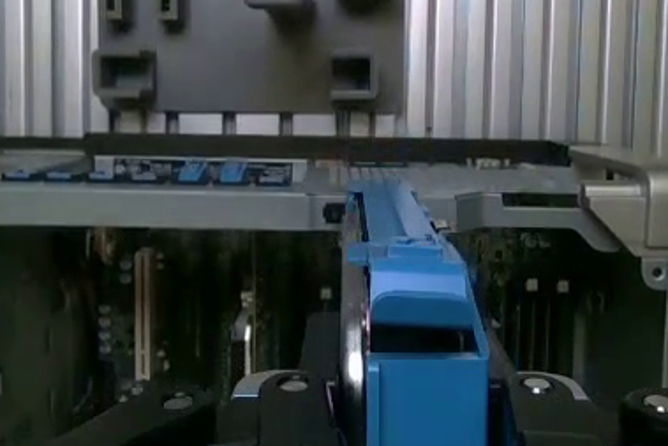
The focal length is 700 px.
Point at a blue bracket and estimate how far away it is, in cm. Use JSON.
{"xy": [427, 393], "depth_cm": 11.5}
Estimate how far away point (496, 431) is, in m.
0.118
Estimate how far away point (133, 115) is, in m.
0.478
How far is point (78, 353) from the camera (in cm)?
44.5
